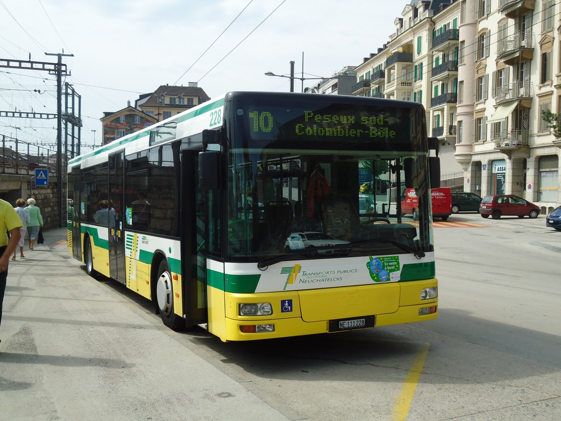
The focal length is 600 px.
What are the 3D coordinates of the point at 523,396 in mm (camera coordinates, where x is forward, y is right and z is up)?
(4992, 2033, -1557)

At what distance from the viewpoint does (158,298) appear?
8.14 meters

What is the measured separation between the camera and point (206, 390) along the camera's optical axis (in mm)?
5277

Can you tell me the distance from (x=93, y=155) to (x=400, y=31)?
204ft

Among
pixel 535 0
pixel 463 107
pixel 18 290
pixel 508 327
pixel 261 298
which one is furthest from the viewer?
pixel 463 107

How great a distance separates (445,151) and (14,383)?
181 ft

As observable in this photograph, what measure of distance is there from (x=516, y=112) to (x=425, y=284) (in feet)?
131

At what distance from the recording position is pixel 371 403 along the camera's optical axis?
16.0 ft

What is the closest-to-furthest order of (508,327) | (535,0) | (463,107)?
1. (508,327)
2. (535,0)
3. (463,107)

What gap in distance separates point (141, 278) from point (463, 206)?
34943 mm

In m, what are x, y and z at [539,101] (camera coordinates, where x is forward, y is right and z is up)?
(40.34, 17.47, 7.34)

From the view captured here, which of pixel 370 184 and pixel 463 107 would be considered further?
pixel 463 107

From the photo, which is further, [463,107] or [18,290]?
[463,107]

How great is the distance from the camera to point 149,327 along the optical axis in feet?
26.6

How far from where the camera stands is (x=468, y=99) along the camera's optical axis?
4984cm

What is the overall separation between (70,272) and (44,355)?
8617 mm

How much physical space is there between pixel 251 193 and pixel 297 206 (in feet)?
1.57

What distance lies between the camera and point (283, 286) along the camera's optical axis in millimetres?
5797

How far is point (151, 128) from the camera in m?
8.77

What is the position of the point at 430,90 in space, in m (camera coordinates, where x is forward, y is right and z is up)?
(60.41, 15.15, 12.12)

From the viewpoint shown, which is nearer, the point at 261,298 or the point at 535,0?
the point at 261,298

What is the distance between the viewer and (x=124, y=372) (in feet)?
19.4

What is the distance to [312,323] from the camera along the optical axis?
19.3 ft
